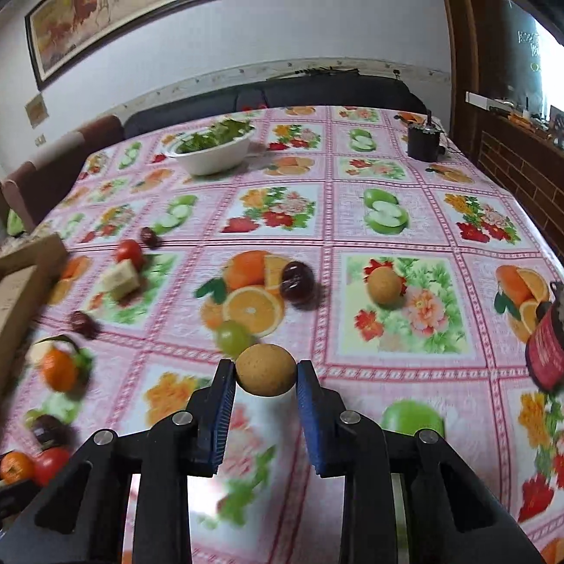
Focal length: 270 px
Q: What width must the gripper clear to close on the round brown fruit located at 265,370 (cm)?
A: 2.7
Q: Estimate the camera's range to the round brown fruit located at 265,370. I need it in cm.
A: 11.3
